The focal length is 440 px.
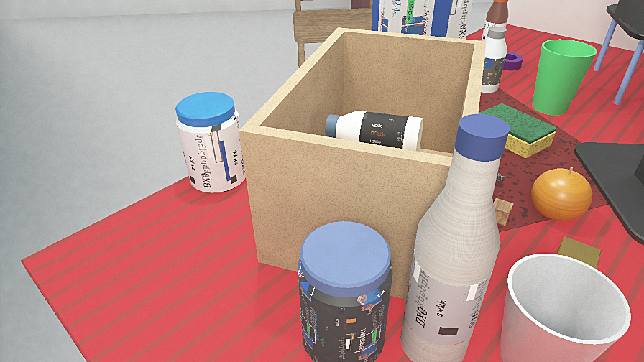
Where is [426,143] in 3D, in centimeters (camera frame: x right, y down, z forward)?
(15.8, -5.7, 66.1)

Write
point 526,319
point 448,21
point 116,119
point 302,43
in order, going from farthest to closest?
point 116,119 → point 302,43 → point 448,21 → point 526,319

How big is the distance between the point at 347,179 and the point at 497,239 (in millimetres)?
132

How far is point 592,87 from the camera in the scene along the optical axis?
0.840 metres

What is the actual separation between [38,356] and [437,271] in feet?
4.344

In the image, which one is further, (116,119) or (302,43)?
(116,119)

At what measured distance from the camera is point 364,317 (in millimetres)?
336

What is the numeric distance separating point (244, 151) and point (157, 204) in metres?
0.235

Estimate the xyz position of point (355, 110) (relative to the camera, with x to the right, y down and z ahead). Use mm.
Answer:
(51, -108, 667)

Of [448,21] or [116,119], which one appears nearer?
[448,21]

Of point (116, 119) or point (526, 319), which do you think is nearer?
point (526, 319)

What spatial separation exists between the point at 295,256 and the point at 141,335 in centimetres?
16.6

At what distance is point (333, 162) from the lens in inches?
14.79

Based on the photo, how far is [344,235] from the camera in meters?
0.356

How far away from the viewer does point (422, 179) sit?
1.167ft

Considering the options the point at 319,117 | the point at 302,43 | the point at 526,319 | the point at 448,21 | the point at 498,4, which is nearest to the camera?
the point at 526,319

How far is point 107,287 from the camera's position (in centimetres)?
46.6

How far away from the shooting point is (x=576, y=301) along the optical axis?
379mm

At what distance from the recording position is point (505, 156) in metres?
0.652

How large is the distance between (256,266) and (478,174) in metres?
0.290

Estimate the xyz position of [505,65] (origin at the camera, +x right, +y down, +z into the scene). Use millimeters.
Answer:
(380, -240, 905)

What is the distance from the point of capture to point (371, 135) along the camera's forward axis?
1.642 feet

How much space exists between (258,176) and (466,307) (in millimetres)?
214
